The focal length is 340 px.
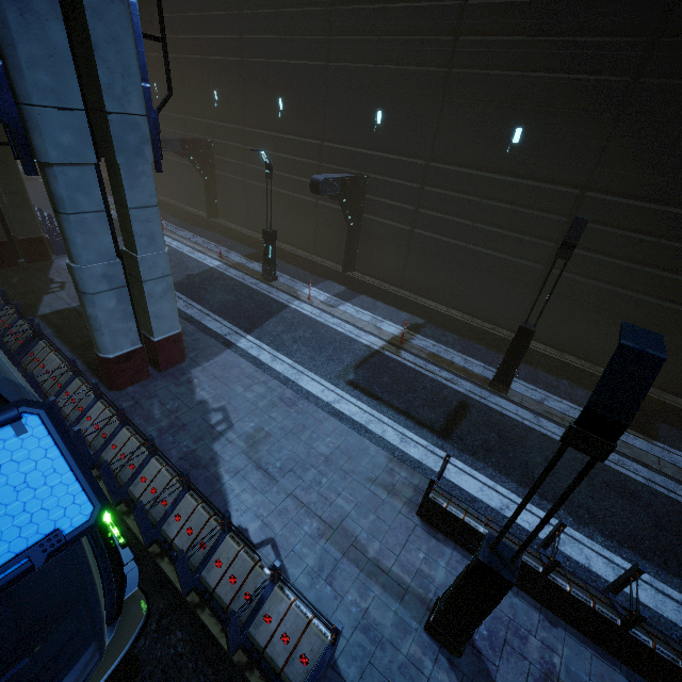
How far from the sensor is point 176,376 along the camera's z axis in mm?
10250

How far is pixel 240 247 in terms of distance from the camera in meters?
20.1

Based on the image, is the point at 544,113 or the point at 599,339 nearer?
the point at 544,113

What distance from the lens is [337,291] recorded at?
1664 centimetres

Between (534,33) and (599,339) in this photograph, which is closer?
(534,33)

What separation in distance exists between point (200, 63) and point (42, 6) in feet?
61.2

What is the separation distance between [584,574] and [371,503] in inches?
174

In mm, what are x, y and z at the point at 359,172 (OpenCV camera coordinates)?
(916, -8296, 16750)

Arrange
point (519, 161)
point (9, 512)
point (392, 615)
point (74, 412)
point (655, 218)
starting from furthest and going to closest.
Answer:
1. point (519, 161)
2. point (655, 218)
3. point (74, 412)
4. point (392, 615)
5. point (9, 512)

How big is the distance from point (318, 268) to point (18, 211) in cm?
1301

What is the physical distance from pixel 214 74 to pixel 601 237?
21.8 meters

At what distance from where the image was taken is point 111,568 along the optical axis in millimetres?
4043

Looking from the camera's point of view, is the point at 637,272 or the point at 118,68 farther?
the point at 637,272

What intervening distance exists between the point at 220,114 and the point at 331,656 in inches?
1010

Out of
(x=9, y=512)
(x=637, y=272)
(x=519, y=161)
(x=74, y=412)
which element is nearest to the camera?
(x=9, y=512)

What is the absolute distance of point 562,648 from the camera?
5.79 m

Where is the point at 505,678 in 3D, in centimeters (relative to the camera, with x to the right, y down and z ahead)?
(260, 532, 538)

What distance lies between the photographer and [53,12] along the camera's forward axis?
5629mm

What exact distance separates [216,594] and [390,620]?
2961 mm

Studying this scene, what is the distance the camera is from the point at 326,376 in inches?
437

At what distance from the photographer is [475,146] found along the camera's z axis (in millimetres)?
13523

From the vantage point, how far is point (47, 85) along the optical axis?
5.91m

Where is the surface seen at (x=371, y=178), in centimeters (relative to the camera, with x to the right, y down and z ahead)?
(146, -783, 1644)
